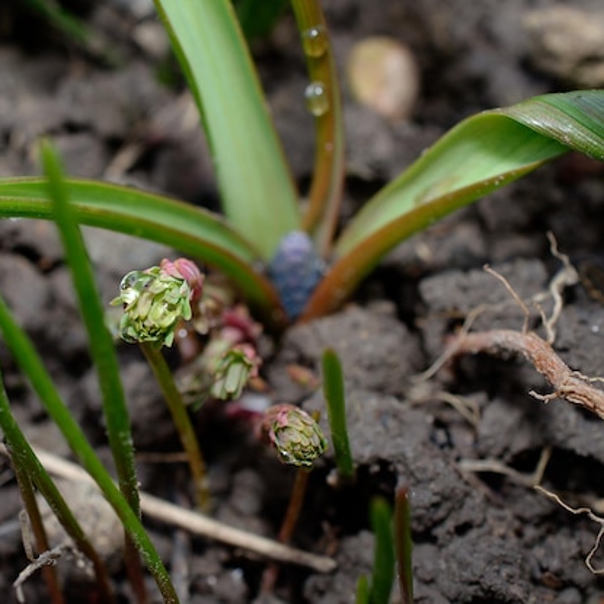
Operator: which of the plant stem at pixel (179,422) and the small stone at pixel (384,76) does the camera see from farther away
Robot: small stone
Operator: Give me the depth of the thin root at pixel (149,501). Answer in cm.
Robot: 25
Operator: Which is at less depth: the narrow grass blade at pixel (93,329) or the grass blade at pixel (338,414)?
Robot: narrow grass blade
